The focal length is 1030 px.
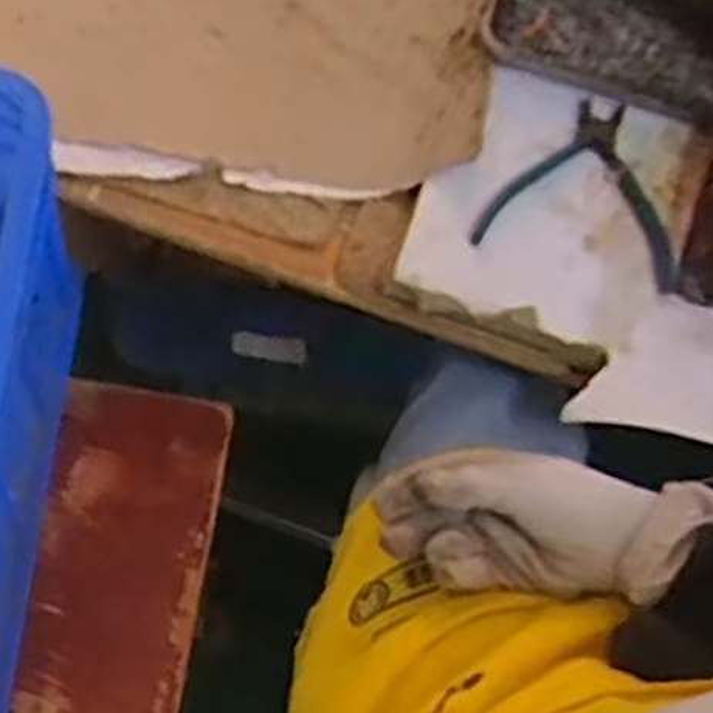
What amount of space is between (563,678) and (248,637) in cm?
78.2

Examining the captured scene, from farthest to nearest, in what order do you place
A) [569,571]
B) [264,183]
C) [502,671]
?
[264,183] → [569,571] → [502,671]

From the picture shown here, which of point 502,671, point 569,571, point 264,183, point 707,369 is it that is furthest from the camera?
point 264,183

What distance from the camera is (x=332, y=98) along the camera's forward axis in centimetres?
86.5

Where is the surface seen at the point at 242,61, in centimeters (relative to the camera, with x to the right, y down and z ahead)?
(-9.3, -22.9, 85.3)

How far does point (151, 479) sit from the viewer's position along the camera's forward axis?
743 mm

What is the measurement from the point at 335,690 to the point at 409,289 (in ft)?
0.905

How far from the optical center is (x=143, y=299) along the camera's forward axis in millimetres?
1265

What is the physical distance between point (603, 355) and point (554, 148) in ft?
0.560

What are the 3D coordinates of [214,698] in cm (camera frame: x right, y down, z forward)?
(-16.9, 41.3, 119.8)

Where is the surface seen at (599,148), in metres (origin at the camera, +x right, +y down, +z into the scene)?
(0.163, -0.139, 0.781)

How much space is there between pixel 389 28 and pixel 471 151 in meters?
0.155

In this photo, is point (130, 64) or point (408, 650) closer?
point (408, 650)

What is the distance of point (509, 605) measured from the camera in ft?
1.929

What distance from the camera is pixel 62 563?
700mm

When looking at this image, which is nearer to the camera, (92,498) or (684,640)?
(684,640)

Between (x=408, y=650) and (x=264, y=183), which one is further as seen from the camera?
(x=264, y=183)

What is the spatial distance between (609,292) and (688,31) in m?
0.237

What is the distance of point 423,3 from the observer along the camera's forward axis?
86.6 centimetres

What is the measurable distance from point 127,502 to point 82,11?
1.254ft

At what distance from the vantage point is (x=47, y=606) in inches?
26.95

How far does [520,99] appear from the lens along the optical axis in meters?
0.796

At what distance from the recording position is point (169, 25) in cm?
84.2
